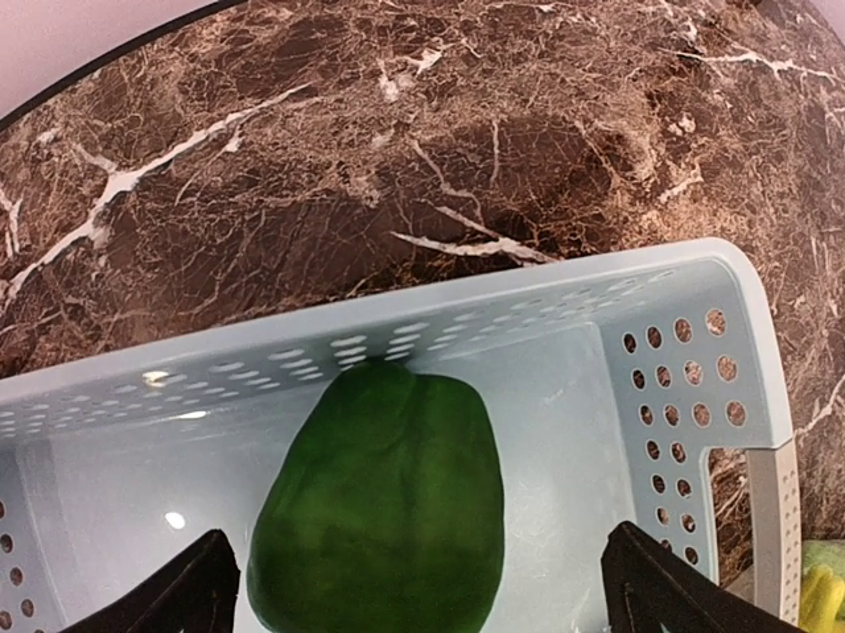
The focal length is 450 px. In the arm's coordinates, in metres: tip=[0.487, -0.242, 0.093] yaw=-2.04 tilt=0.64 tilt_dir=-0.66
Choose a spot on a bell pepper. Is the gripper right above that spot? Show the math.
Bell pepper: at (383, 514)
Spot straight below the gripper: (419, 552)
Error right in the image ≈ -0.008 m
Error up in the image ≈ 0.009 m
Image right, in the arm's axes = (cos(yaw), sin(yaw)) = (cos(-2.04), sin(-2.04)) = (-0.452, -0.892)
Image up, in the arm's axes = (-sin(yaw), cos(yaw)) = (0.892, -0.452)
Move = error right × image right + error up × image up = -0.008 × (-0.452, -0.892) + 0.009 × (0.892, -0.452) = (0.012, 0.003) m
Goal = tip + move = (0.487, -0.242) + (0.012, 0.003) = (0.499, -0.239) m
Distance to move = √(0.012² + 0.003²) = 0.012 m
Lined up (within 0.02 m)? 0.012 < 0.02, so yes
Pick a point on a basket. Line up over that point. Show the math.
Basket: at (687, 381)
Spot straight below the gripper: (419, 552)
Error right in the image ≈ 0.095 m
Error up in the image ≈ 0.039 m
Image right, in the arm's axes = (cos(yaw), sin(yaw)) = (cos(-2.04), sin(-2.04)) = (-0.452, -0.892)
Image up, in the arm's axes = (-sin(yaw), cos(yaw)) = (0.892, -0.452)
Move = error right × image right + error up × image up = 0.095 × (-0.452, -0.892) + 0.039 × (0.892, -0.452) = (-0.008, -0.102) m
Goal = tip + move = (0.487, -0.242) + (-0.008, -0.102) = (0.479, -0.344) m
Distance to move = √((-0.008)² + (-0.102)²) = 0.102 m
Already lined up (within 0.02 m)? 0.102 ≥ 0.02, so no
